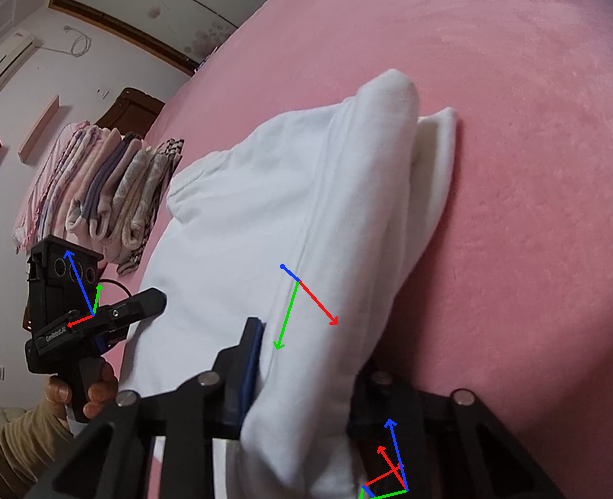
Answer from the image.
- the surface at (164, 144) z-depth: 21.0 in
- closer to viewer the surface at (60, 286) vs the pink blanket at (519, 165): The pink blanket at (519, 165)
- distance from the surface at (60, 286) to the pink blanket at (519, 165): 11.3 in
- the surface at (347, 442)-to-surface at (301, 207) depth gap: 2.4 in
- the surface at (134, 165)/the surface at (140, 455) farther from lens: The surface at (134, 165)
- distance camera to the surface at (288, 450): 2.3 in
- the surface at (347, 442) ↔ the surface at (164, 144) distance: 25.2 in
